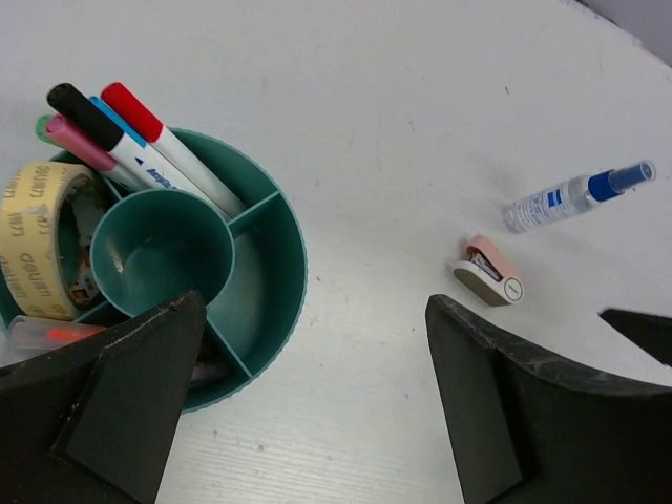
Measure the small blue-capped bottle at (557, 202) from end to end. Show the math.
True span ≈ 12.9 cm
Edges: (504, 220), (654, 170)
Span in the image = √((654 − 504)² + (220 − 170)²) = 158 px
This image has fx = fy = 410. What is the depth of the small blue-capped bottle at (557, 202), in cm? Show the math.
Depth = focal length × true span ÷ span in the image = 410 × 12.9 ÷ 158 = 33.5 cm
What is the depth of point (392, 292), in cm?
35.5
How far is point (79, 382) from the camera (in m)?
0.078
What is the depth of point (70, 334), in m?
0.179
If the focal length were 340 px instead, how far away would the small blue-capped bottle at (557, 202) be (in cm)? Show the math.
Depth = focal length × true span ÷ span in the image = 340 × 12.9 ÷ 158 = 27.8 cm
